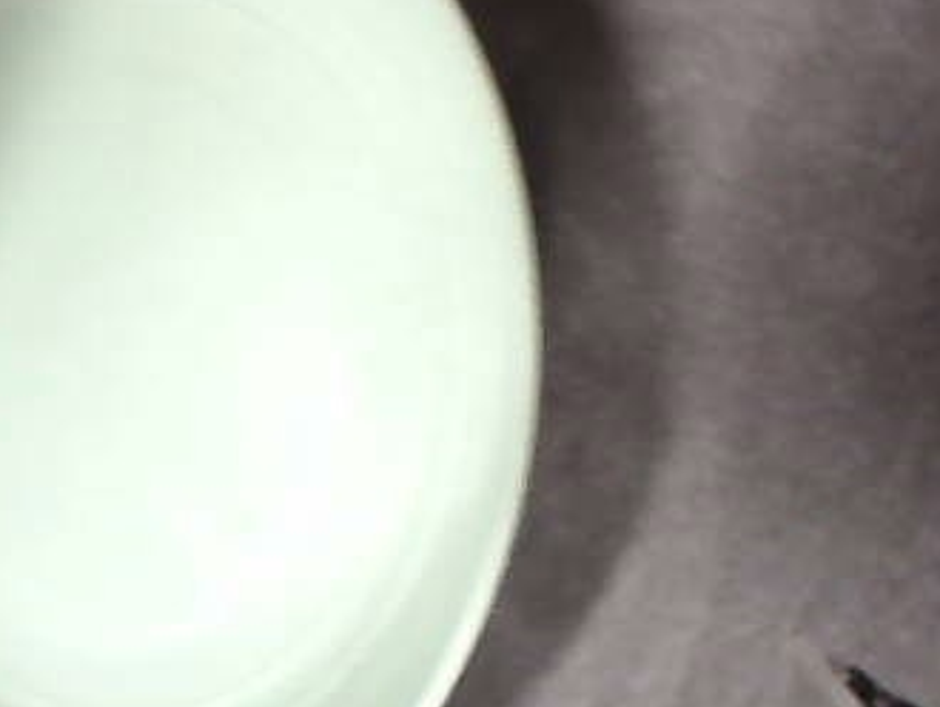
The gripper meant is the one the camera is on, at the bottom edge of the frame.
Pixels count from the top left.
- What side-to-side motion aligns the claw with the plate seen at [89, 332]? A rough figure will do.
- left by 5 centimeters
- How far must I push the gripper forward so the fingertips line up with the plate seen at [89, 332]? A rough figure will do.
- 12 centimeters
